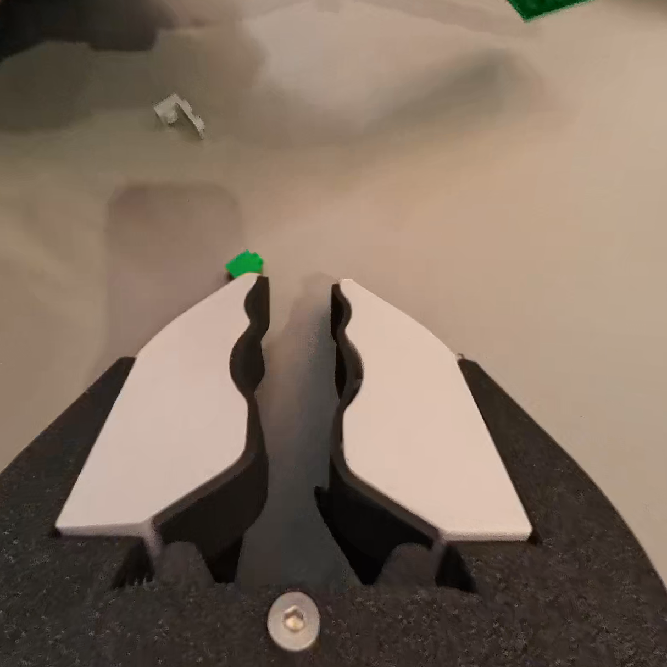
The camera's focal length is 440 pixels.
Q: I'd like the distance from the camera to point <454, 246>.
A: 16.0 centimeters
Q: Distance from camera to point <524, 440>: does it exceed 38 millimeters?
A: yes
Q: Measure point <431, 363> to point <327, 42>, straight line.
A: 14.1 centimeters
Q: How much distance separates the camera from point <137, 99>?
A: 15.8 centimeters
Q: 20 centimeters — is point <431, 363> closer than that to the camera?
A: yes
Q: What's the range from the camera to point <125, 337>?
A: 14.8 centimeters
